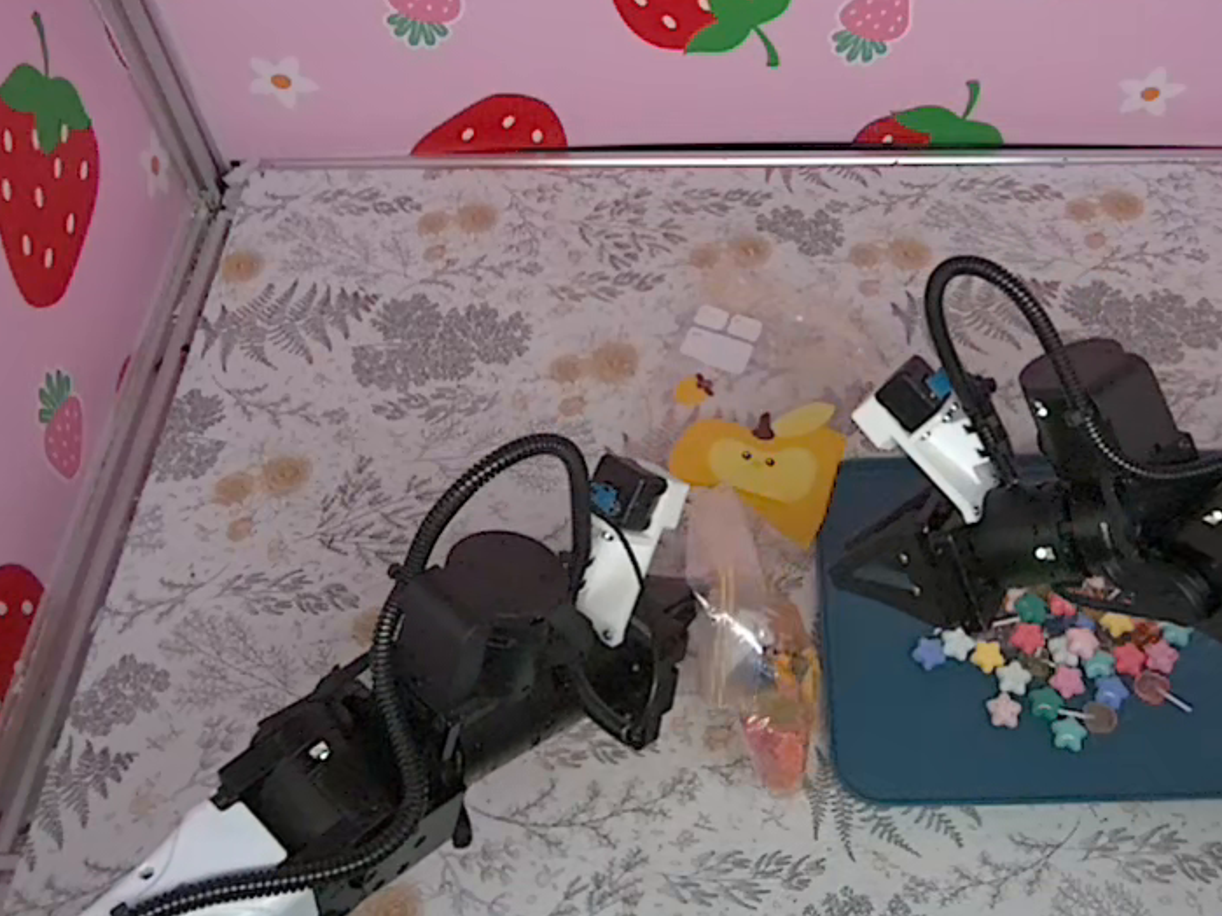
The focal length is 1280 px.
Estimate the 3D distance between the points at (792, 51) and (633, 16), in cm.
15.3
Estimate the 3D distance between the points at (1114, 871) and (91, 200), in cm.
95.0
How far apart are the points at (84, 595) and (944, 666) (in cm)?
66.3
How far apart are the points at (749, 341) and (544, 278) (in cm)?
21.9
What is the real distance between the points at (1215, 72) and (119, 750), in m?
1.08
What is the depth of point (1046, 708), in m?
0.89
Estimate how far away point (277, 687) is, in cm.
91.4
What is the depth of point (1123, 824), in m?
0.86
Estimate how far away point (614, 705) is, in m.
0.68
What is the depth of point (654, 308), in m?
1.14
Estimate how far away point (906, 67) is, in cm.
120.7
